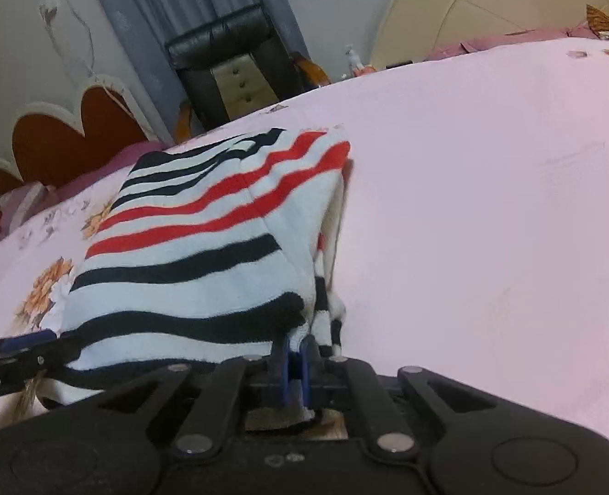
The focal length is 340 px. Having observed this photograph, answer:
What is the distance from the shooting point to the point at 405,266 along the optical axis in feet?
0.638

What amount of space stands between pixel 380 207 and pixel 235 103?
1.216 metres

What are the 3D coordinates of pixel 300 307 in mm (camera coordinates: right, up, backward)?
(-2, -25, -142)

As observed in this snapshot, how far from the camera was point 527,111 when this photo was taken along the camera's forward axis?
0.268 meters

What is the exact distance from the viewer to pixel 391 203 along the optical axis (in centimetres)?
23.6

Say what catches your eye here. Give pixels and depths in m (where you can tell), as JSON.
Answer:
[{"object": "garment", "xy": [213, 247]}, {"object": "pink sheet", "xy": [512, 210], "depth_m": 0.194}]

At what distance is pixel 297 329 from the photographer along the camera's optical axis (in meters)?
0.139

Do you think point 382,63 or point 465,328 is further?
point 382,63

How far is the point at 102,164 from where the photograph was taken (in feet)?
5.458

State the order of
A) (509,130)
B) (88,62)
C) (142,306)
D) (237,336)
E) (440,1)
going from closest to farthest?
(237,336), (142,306), (509,130), (440,1), (88,62)

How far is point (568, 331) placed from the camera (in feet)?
0.430

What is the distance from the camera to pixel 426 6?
119.8 centimetres

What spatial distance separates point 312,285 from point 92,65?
6.170ft

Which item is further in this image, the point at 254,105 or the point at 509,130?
the point at 254,105

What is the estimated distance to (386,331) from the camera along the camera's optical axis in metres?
0.171

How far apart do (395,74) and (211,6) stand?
4.002ft

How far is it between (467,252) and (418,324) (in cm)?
5.6

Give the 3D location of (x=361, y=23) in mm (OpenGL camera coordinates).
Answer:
(269, 1052, -1339)
